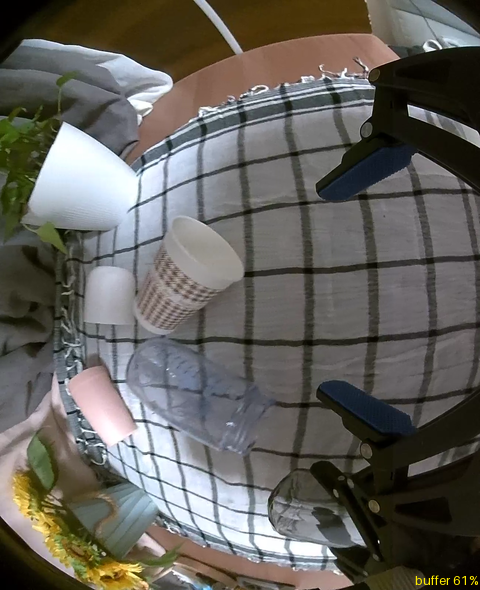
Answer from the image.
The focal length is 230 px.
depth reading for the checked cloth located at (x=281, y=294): 190 millimeters
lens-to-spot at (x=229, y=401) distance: 146 millimeters
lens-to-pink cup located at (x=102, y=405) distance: 226 millimeters
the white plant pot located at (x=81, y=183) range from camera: 188 millimeters
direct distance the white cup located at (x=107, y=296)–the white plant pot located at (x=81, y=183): 141 millimeters
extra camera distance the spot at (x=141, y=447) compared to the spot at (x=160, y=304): 84 millimeters
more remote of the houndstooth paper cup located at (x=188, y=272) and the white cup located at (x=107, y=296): the white cup
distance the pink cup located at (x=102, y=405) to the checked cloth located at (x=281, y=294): 273 millimeters
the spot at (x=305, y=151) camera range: 185 millimeters
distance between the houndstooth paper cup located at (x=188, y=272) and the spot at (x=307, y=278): 93 millimeters
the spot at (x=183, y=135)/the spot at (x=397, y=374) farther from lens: the spot at (x=183, y=135)
